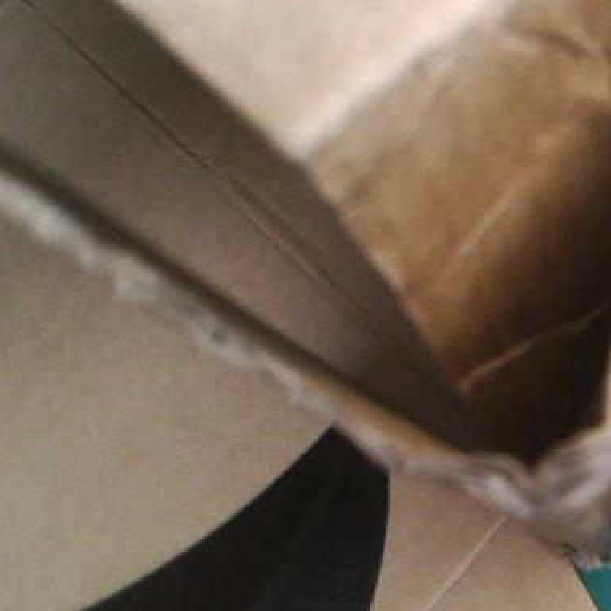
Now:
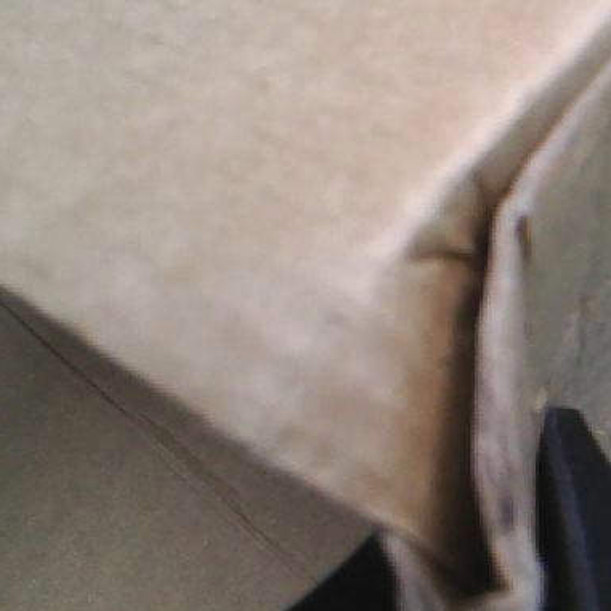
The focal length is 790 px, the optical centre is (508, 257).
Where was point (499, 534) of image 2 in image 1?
moved
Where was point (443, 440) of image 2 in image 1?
moved
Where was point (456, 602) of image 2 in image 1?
on the gripper
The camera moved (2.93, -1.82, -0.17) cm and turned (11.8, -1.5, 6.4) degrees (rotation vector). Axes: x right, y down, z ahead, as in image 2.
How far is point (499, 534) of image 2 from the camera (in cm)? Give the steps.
Same point in image 1: it moved, so can't triangulate
Depth ≈ 7.9 cm
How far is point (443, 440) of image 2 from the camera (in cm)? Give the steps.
Same point in image 1: it moved, so can't triangulate
Depth ≈ 7.8 cm
